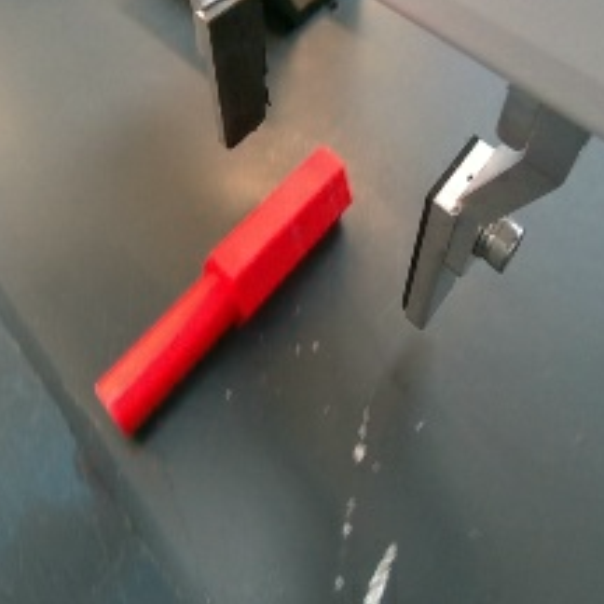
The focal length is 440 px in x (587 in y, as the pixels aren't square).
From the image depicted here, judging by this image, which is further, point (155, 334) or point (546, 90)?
point (155, 334)

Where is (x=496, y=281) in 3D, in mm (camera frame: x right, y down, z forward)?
(72, -6, 161)

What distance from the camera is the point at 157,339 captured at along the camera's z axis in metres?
0.131

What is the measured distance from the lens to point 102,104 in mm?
206

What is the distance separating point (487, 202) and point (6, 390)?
0.137 metres

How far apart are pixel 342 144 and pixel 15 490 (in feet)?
0.499

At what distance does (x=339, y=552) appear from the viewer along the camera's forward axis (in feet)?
0.399

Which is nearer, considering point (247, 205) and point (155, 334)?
point (155, 334)

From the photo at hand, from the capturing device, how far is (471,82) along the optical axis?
21.2 centimetres

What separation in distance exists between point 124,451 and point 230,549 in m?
0.040

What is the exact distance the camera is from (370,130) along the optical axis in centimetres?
19.7

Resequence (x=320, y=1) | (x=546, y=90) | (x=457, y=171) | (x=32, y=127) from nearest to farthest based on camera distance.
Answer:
1. (x=546, y=90)
2. (x=457, y=171)
3. (x=32, y=127)
4. (x=320, y=1)

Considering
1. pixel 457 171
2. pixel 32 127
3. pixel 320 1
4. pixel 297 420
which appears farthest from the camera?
pixel 320 1

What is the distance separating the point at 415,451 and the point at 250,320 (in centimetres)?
6.4

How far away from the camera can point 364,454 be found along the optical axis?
13.3 centimetres

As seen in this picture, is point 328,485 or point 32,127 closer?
point 328,485

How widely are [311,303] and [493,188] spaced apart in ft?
0.239

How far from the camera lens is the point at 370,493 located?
0.421 feet

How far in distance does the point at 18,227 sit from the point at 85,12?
0.398ft

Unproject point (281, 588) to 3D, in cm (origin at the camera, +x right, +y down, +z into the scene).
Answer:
(-0.6, 5.8, 11.8)

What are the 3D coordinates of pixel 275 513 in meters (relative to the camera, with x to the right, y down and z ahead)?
(-0.008, 0.046, 0.126)

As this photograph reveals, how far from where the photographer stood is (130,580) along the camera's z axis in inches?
4.16

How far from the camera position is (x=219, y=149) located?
192 millimetres
